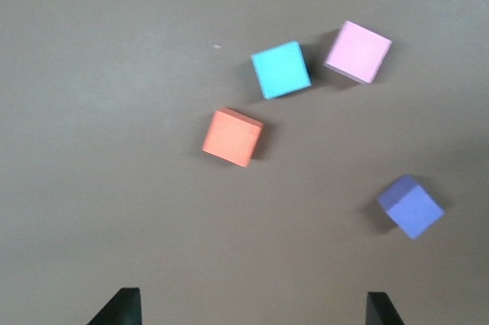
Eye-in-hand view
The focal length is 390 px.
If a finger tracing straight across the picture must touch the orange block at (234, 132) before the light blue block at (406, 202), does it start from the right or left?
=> Left.
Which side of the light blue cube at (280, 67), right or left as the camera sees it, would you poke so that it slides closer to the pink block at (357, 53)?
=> Left.
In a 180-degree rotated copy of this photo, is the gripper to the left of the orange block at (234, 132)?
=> Yes.
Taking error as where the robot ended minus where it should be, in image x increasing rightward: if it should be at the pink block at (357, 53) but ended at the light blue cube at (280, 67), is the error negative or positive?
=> Negative.
